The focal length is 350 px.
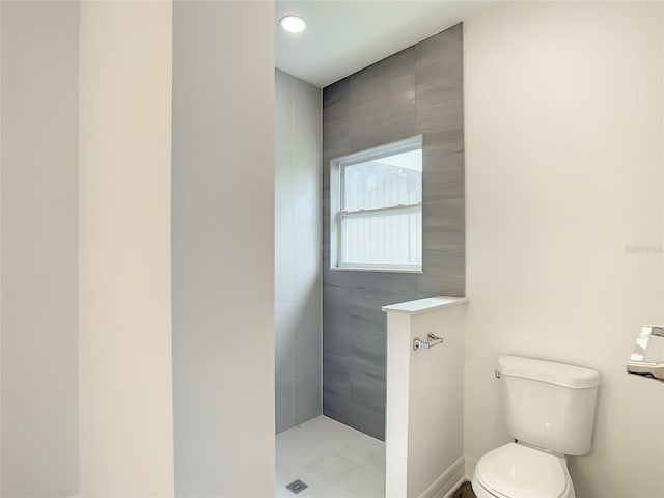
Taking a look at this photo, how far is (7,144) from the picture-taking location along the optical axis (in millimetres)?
726

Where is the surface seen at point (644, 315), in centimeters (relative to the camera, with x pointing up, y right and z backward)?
(-29, 134, -151)

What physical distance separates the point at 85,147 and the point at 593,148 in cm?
196

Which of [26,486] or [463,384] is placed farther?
[463,384]

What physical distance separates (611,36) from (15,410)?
2.48m

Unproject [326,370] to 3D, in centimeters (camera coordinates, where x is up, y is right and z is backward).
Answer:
(-98, -5, -283)

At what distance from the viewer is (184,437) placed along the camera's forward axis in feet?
1.68

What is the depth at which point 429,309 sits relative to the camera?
5.49ft

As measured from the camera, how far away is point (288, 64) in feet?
8.16

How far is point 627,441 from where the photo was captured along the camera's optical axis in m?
1.56

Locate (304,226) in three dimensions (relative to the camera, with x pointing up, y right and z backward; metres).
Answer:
(0.17, -0.21, -2.74)

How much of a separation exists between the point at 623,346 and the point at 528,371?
0.40 metres

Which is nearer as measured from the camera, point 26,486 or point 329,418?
point 26,486

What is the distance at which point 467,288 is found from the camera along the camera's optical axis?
6.68 ft

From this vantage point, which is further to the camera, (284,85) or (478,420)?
(284,85)

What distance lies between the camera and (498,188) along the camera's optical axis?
6.27 feet

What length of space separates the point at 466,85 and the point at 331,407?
2456 millimetres

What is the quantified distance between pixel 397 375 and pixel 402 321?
0.84 ft

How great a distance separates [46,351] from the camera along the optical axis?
0.78 m

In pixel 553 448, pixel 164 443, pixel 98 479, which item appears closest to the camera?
pixel 164 443

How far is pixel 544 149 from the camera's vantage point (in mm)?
1764

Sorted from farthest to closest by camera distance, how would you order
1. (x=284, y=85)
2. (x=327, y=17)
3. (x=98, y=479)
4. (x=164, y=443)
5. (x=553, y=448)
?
(x=284, y=85)
(x=327, y=17)
(x=553, y=448)
(x=98, y=479)
(x=164, y=443)

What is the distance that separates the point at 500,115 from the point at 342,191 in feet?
4.20
